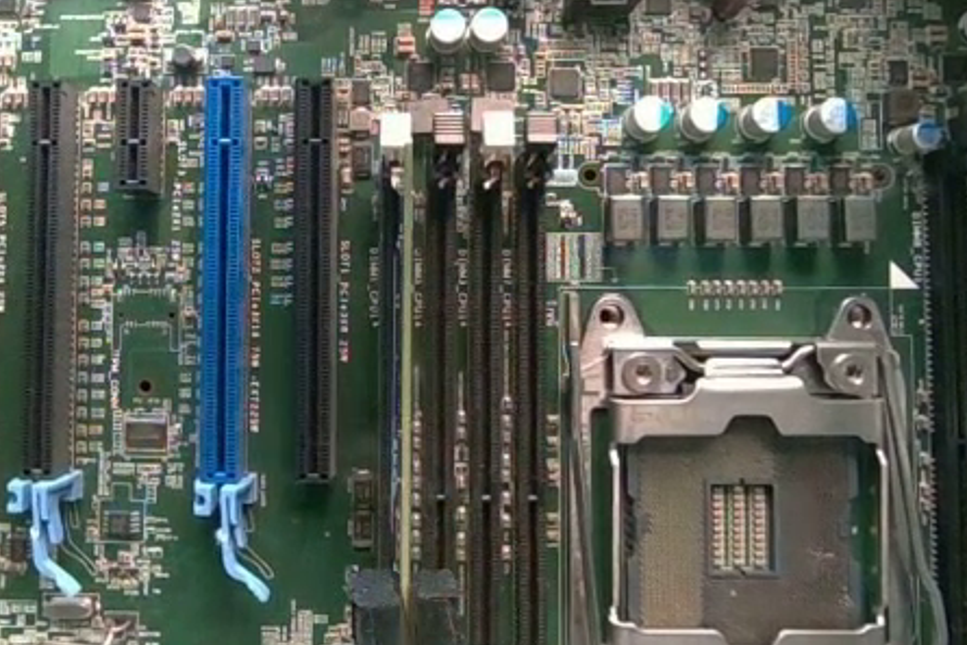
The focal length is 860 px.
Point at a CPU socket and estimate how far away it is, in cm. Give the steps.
Pixel: (746, 498)
Opposite edges: (592, 527), (892, 527)
Apparent span = 892 - 592 = 300 px
Real span ≈ 6.7 cm
Depth = focal length × real span / apparent span = 860 × 6.7 / 300 = 19.2 cm
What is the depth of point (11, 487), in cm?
18.6
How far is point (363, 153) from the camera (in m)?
0.201
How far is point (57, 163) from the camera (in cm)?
19.6
